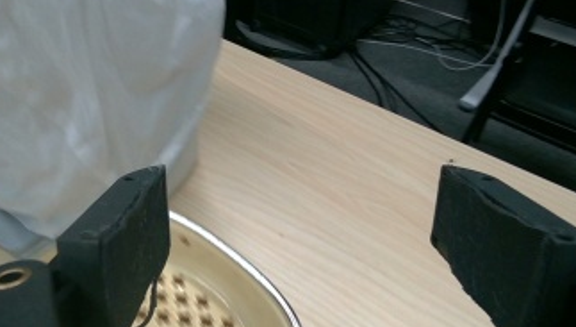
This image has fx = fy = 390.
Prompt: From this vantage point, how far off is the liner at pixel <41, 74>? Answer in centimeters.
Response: The camera is separated from the liner at pixel <41, 74> by 20.5 cm.

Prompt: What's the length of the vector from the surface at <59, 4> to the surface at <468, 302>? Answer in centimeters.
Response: Taking depth into account, the surface at <59, 4> and the surface at <468, 302> are 36.1 cm apart.

